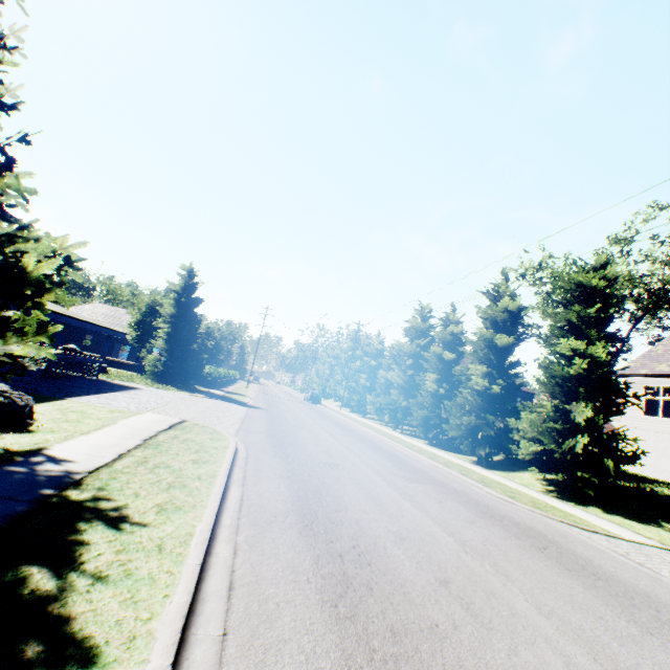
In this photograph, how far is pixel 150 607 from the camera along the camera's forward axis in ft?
9.50

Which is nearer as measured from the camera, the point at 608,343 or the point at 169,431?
the point at 169,431

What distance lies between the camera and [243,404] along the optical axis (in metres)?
23.1

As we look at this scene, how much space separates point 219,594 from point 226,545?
3.27 feet

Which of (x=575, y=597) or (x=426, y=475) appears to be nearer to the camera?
(x=575, y=597)

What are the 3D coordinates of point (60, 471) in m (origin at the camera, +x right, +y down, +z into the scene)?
(-4.34, 2.16, 5.29)

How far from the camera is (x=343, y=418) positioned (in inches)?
1236

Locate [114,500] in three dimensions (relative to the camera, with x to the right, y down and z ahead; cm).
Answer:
(-309, 233, 470)

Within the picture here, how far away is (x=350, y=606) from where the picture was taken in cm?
370

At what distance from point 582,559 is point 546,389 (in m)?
9.48

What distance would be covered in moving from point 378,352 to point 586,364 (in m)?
27.9

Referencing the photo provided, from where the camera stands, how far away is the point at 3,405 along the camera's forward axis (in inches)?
281

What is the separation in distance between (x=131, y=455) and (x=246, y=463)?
273cm

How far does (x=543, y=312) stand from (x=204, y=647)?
17.2 m

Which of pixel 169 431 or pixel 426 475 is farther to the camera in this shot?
pixel 426 475

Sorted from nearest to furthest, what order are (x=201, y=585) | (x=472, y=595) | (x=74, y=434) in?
(x=201, y=585), (x=472, y=595), (x=74, y=434)

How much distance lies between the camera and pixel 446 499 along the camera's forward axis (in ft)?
30.6

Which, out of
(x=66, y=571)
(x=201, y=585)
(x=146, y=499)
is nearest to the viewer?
(x=66, y=571)

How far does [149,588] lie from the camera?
123 inches

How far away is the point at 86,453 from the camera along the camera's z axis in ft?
20.9

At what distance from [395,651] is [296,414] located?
73.7 ft

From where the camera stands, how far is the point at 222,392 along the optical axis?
29.3m

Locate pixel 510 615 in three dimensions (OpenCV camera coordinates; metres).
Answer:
(2.21, 3.53, 4.22)
